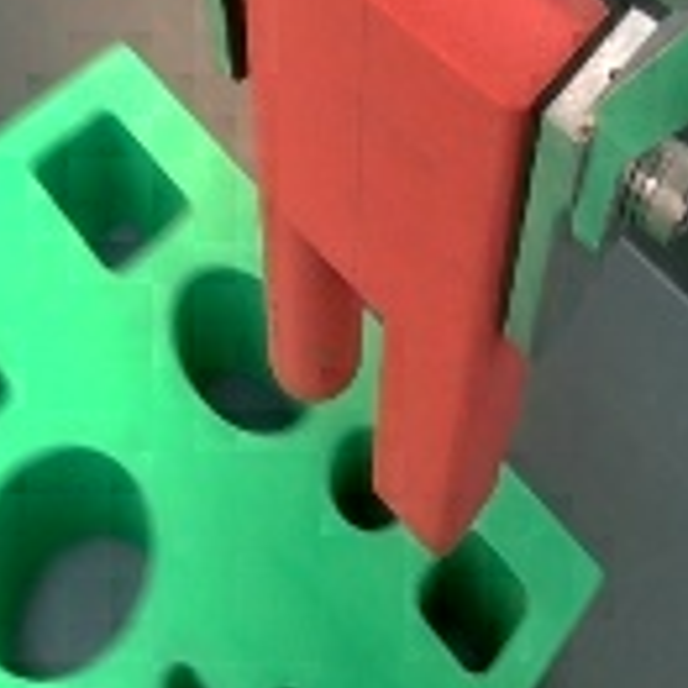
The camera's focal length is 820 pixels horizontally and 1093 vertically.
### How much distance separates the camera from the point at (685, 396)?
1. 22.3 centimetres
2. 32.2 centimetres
2

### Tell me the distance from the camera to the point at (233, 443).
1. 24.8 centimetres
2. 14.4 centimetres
1

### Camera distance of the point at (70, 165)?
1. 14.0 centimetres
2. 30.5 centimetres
2

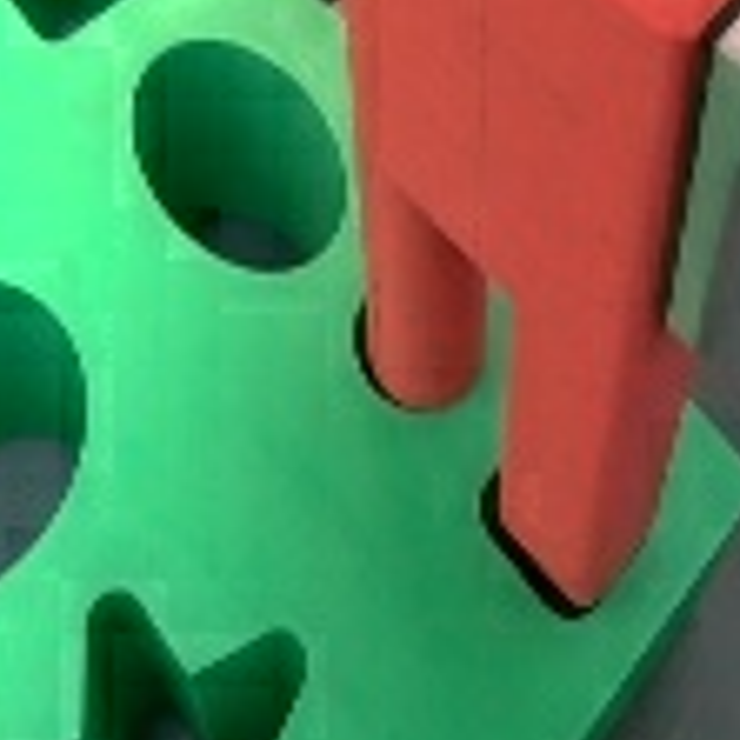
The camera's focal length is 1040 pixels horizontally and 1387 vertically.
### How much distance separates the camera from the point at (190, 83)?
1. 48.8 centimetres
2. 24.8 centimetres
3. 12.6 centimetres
2

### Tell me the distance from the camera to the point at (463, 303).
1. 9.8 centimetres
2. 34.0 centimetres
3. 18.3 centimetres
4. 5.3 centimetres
3

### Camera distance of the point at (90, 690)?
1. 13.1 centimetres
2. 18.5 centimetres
2

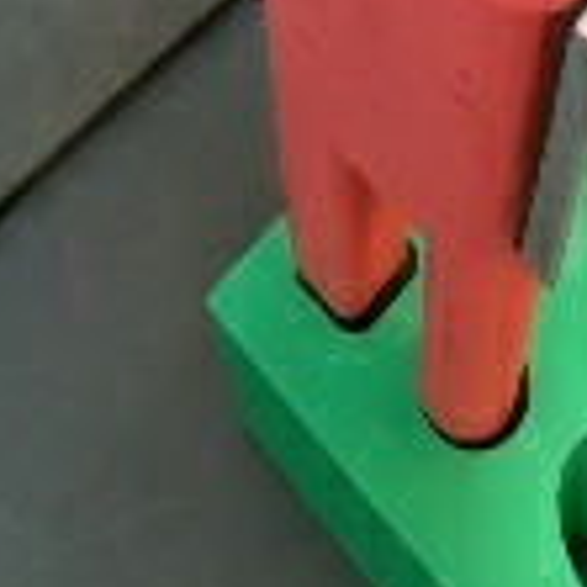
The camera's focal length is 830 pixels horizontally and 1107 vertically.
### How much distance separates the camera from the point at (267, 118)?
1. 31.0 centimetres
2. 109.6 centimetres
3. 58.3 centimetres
1

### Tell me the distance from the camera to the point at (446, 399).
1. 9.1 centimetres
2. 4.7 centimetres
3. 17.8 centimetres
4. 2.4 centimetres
3

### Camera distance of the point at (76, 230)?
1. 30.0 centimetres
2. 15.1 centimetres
1

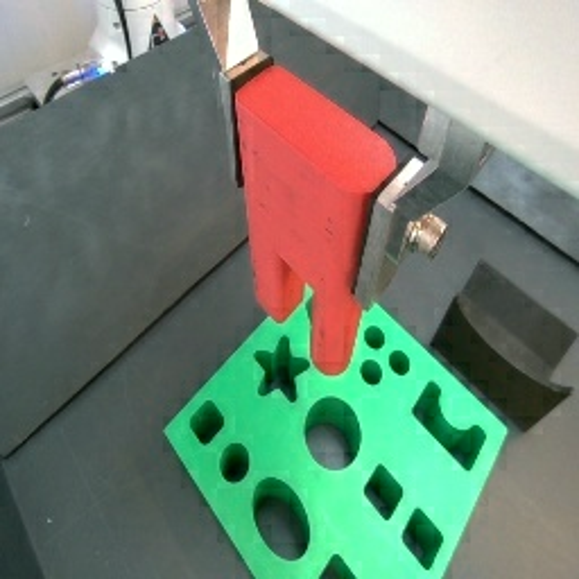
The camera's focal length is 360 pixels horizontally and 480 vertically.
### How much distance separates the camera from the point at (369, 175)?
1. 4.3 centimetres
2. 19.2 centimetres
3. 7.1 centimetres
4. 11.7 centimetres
4

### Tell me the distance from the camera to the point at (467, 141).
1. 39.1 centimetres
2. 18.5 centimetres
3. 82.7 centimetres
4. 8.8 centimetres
4

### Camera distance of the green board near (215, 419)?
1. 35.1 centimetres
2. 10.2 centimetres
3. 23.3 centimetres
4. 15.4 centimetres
1

